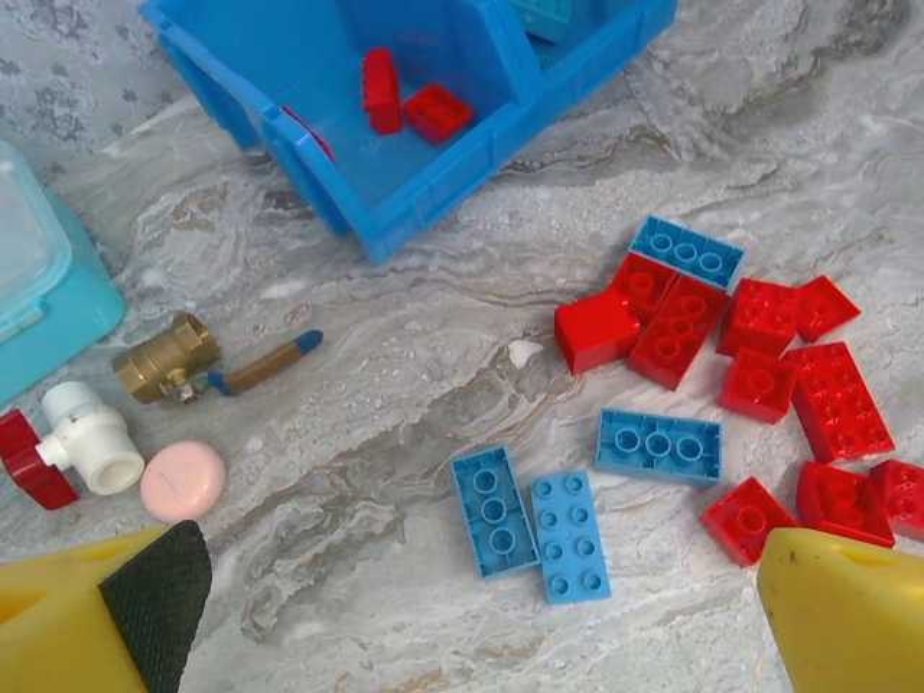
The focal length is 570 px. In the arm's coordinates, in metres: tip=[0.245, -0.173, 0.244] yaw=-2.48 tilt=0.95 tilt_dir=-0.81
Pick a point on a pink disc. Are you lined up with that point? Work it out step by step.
Pink disc: at (184, 477)
Spot straight below the gripper: (541, 622)
Gap right in the image ≈ -0.205 m
Gap up in the image ≈ 0.077 m
Image right, in the arm's axes = (cos(yaw), sin(yaw)) = (cos(-2.48), sin(-2.48)) = (-0.789, -0.614)
Image up, in the arm's axes = (-sin(yaw), cos(yaw)) = (0.614, -0.789)
Move = gap right * image right + gap up * image up = -0.205 * (-0.789, -0.614) + 0.077 * (0.614, -0.789) = (0.209, 0.065) m
Target = tip + move = (0.245, -0.173) + (0.209, 0.065) = (0.454, -0.108) m
Distance to move = sqrt(0.209^2 + 0.065^2) = 0.219 m
Lined up (within 0.02 m)? 0.219 >= 0.02, so no
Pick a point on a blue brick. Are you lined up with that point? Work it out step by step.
Blue brick: at (501, 537)
Spot straight below the gripper: (541, 622)
Gap right in the image ≈ -0.017 m
Gap up in the image ≈ 0.040 m
Image right, in the arm's axes = (cos(yaw), sin(yaw)) = (cos(-2.48), sin(-2.48)) = (-0.789, -0.614)
Image up, in the arm's axes = (-sin(yaw), cos(yaw)) = (0.614, -0.789)
Move = gap right * image right + gap up * image up = -0.017 * (-0.789, -0.614) + 0.040 * (0.614, -0.789) = (0.038, -0.021) m
Target = tip + move = (0.245, -0.173) + (0.038, -0.021) = (0.283, -0.194) m
Distance to move = sqrt(0.038^2 + (-0.021)^2) = 0.043 m
Lined up (within 0.02 m)? 0.043 >= 0.02, so no
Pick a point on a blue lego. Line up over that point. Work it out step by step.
Blue lego: at (575, 576)
Spot straight below the gripper: (541, 622)
Gap right in the image ≈ 0.019 m
Gap up in the image ≈ 0.021 m
Image right, in the arm's axes = (cos(yaw), sin(yaw)) = (cos(-2.48), sin(-2.48)) = (-0.789, -0.614)
Image up, in the arm's axes = (-sin(yaw), cos(yaw)) = (0.614, -0.789)
Move = gap right * image right + gap up * image up = 0.019 * (-0.789, -0.614) + 0.021 * (0.614, -0.789) = (-0.002, -0.028) m
Target = tip + move = (0.245, -0.173) + (-0.002, -0.028) = (0.243, -0.201) m
Distance to move = sqrt((-0.002)^2 + (-0.028)^2) = 0.028 m
Lined up to begin with (within 0.02 m)? 0.028 >= 0.02, so no
